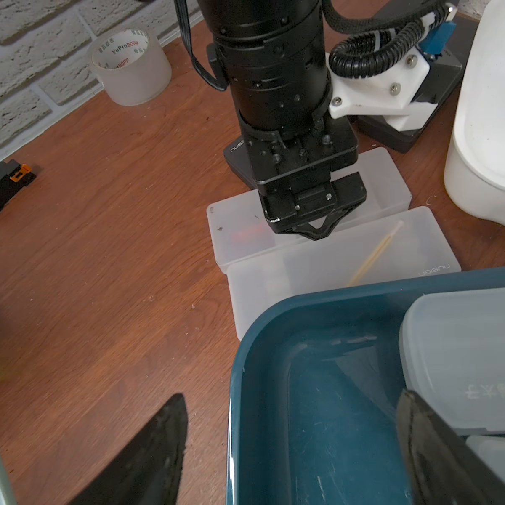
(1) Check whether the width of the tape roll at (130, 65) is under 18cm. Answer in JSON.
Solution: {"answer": true}
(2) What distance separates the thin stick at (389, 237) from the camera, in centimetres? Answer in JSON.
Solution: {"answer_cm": 26.2}
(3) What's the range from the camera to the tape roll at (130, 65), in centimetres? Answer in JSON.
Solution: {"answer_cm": 37.0}
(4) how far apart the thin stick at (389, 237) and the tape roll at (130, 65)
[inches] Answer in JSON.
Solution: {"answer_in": 15.1}
